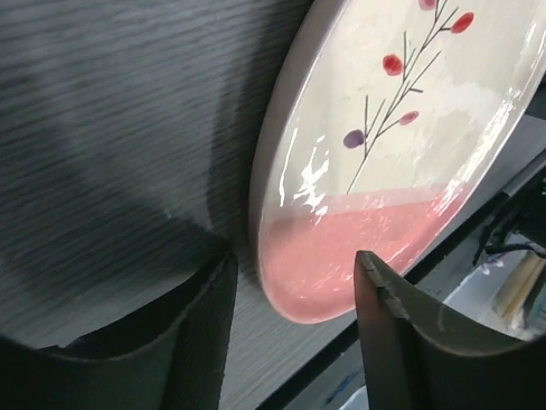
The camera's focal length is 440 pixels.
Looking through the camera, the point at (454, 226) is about 34 cm away.
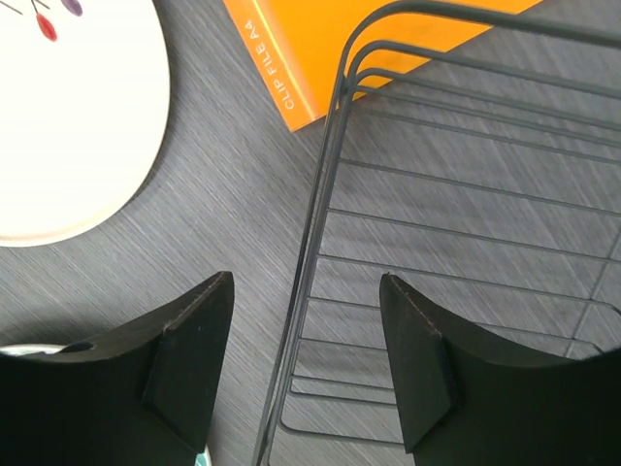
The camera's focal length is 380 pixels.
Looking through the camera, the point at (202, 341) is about 10 cm away.
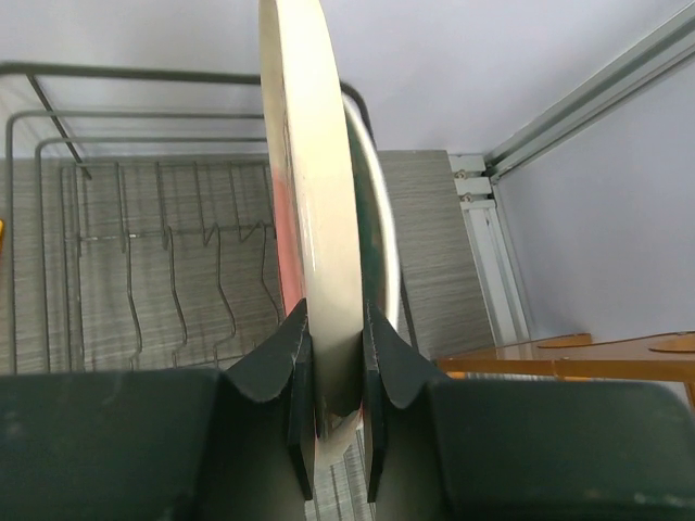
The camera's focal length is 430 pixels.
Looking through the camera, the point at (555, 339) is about 46 cm away.
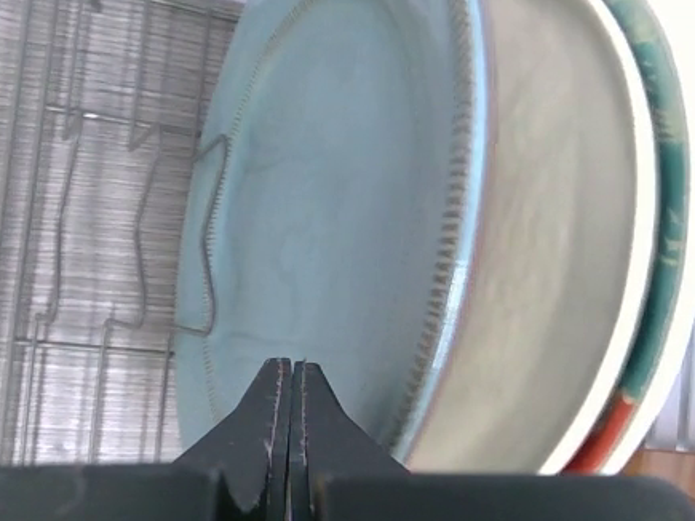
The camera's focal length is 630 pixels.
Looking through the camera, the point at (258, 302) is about 22 cm away.
